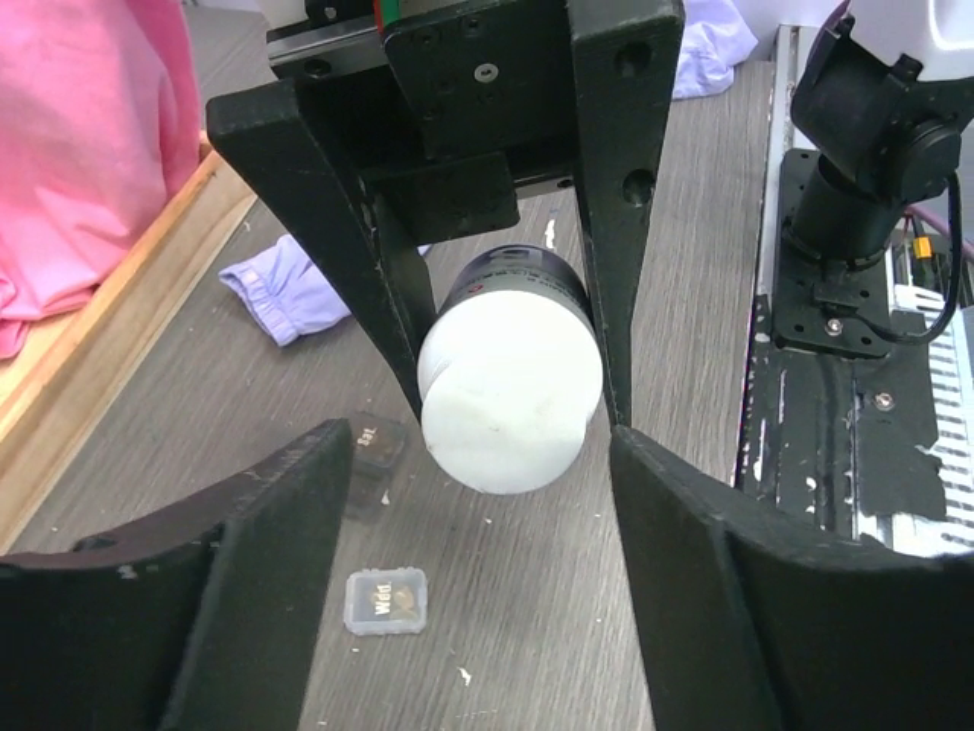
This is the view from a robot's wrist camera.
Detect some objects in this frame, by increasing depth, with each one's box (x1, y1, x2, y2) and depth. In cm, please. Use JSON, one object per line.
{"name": "clear plastic box", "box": [344, 568, 428, 635], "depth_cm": 29.1}
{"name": "wooden box", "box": [0, 140, 254, 553], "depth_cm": 36.0}
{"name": "pink cloth", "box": [0, 0, 201, 358], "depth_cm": 36.5}
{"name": "lavender cloth", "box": [219, 235, 350, 347], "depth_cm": 42.3}

